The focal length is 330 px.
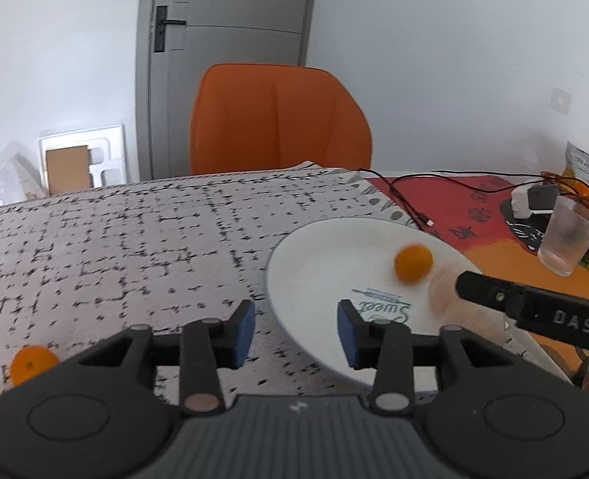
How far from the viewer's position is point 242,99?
674mm

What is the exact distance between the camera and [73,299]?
0.232 meters

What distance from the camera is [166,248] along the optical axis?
31.5 cm

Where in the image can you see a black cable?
[418,215]

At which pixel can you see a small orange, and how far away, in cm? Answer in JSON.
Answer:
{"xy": [413, 262], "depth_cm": 29.3}

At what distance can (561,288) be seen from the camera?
13.58 inches

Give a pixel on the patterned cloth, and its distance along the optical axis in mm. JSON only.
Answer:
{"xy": [105, 244], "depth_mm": 303}

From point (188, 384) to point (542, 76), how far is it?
0.908 metres

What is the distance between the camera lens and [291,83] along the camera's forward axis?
0.751m

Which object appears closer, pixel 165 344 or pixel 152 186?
pixel 165 344

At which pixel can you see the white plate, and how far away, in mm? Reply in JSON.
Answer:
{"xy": [323, 253], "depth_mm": 306}

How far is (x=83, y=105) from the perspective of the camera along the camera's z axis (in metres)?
1.229

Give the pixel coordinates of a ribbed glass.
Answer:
[569,240]

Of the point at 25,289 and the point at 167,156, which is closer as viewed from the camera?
the point at 25,289

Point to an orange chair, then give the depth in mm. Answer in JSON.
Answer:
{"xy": [279, 118], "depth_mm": 760}

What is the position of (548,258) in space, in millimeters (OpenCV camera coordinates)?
(383, 32, 381)

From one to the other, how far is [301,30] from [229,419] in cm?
182.2

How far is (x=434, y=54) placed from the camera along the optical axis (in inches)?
33.49

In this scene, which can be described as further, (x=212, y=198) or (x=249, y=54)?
(x=249, y=54)

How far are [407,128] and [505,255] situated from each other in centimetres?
78.1

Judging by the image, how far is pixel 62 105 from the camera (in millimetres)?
1172

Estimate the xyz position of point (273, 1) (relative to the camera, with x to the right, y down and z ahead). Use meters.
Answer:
(-0.110, -1.204, 1.321)
